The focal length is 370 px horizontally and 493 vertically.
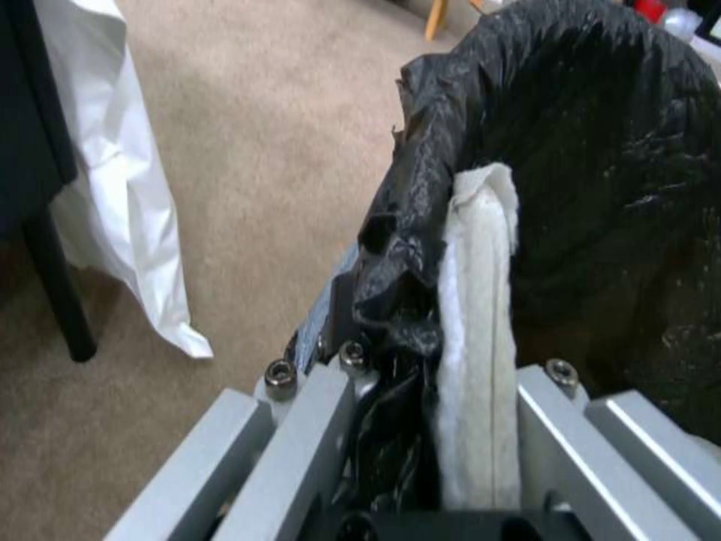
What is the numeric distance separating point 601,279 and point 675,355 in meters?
0.047

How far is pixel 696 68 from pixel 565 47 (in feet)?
0.195

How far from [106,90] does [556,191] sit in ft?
1.212

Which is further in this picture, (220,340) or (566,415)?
(220,340)

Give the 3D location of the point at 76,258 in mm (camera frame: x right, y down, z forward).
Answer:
(-359, -11, 461)

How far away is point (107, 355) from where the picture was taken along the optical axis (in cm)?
45.3

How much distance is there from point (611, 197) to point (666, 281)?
1.84 inches

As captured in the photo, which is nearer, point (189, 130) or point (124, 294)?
point (124, 294)

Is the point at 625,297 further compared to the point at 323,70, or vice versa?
the point at 323,70

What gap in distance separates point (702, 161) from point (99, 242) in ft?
1.616

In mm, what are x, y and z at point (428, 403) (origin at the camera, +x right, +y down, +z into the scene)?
(17, 24, 91)

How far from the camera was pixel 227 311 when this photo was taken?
0.528 metres

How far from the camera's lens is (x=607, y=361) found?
0.210 metres

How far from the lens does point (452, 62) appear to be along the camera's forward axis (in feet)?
0.392

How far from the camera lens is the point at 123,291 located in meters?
0.506

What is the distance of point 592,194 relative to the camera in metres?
0.178

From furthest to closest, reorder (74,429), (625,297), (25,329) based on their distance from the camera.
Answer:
(25,329), (74,429), (625,297)

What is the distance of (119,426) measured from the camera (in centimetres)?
41.2

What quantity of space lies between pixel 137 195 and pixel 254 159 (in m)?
0.364

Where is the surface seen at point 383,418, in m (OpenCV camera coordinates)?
(0.006, 0.027, 0.092)

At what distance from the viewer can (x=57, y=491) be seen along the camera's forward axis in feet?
1.205

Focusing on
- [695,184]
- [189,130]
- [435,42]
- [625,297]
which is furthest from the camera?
[435,42]

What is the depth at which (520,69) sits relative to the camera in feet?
0.420
